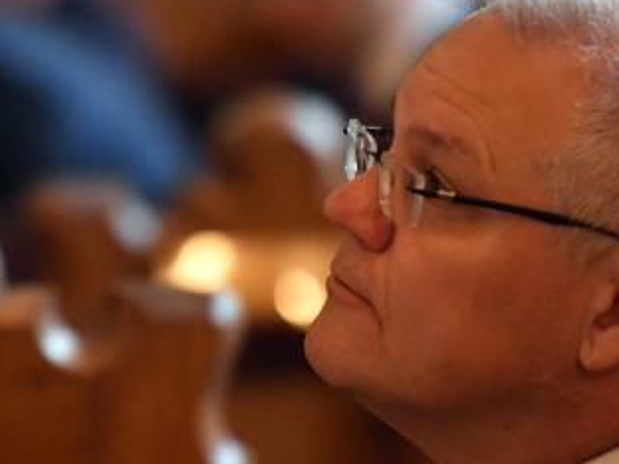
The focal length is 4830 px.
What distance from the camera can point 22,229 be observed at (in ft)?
26.9

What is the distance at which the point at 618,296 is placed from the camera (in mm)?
3380

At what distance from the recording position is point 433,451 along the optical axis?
11.7 feet

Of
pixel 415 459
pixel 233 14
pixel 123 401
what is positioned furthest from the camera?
pixel 233 14

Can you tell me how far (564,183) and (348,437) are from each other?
429cm

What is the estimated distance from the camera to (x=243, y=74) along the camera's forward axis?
1449 cm

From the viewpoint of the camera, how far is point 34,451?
477 centimetres

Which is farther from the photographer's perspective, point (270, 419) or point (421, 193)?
point (270, 419)

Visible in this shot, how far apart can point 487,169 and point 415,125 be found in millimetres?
103

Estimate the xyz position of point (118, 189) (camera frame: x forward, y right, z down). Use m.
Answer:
(8.13, -0.32, -0.07)

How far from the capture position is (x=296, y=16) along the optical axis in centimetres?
1161

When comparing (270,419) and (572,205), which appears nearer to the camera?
(572,205)

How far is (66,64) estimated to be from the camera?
11858mm

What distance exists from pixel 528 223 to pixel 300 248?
14.2ft

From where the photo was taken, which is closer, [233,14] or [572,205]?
[572,205]

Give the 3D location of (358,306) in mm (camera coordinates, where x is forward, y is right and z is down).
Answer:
(3541, 36, 55)

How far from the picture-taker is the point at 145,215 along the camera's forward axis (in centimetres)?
792

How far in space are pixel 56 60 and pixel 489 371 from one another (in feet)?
27.6

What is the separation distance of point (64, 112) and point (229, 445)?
258 inches

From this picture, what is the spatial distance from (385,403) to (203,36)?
11518 millimetres

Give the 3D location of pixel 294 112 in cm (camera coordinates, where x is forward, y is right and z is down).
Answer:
(798, -2, -20)

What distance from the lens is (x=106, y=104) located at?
1173cm

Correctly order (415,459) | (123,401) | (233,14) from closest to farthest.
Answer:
(123,401), (415,459), (233,14)
